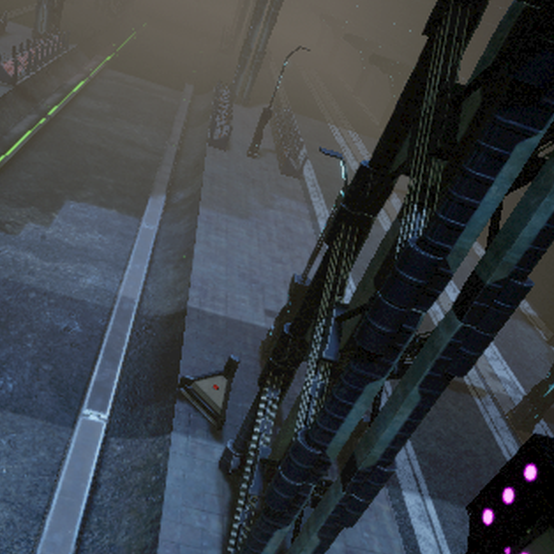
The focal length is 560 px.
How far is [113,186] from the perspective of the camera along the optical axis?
78.9ft

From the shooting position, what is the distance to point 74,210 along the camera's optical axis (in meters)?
20.9

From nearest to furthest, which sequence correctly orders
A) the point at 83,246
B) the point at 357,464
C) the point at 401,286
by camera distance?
the point at 401,286 → the point at 357,464 → the point at 83,246

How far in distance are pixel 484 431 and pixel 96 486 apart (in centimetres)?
1074

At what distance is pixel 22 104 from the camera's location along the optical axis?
27436 millimetres

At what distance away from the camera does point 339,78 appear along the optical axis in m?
67.0

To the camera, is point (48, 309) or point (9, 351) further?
point (48, 309)

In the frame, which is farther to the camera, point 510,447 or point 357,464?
point 510,447

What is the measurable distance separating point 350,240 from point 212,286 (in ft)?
31.1

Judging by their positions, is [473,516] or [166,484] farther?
[166,484]

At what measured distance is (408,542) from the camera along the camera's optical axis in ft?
38.5

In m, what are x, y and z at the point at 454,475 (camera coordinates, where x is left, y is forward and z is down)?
(-4.16, 14.18, 4.85)

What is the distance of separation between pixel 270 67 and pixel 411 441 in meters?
49.8

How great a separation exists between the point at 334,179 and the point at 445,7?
81.9 ft

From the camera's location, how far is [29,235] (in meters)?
18.2

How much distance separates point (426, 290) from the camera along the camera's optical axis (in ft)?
20.9

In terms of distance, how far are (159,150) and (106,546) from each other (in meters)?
23.4

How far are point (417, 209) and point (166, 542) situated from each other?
275 inches

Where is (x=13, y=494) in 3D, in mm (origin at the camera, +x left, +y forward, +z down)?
(5169, 10087, 4280)

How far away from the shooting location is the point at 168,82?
43.7 metres

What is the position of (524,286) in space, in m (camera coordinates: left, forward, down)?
(-2.50, 6.37, 0.14)

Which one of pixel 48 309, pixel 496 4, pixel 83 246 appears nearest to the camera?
pixel 48 309

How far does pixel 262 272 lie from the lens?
64.5 feet
